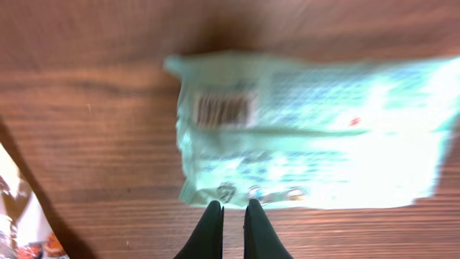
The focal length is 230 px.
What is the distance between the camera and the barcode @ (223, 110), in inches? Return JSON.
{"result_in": 4.6}
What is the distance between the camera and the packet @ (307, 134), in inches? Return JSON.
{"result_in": 4.7}
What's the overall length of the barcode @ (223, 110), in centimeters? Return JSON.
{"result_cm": 3.0}
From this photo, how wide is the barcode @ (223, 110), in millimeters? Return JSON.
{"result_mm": 15}
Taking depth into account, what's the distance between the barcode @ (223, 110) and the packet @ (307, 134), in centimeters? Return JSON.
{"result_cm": 4.5}
